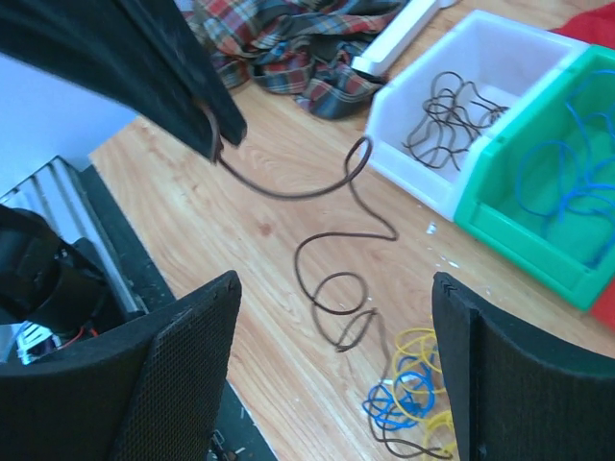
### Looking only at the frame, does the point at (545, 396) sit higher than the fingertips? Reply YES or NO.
NO.

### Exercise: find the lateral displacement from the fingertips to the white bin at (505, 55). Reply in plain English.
In the left-right direction, the white bin is displaced from the claw by 15.5 centimeters to the right.

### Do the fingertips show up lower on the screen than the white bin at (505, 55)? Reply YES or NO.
YES.

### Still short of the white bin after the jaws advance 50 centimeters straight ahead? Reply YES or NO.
NO

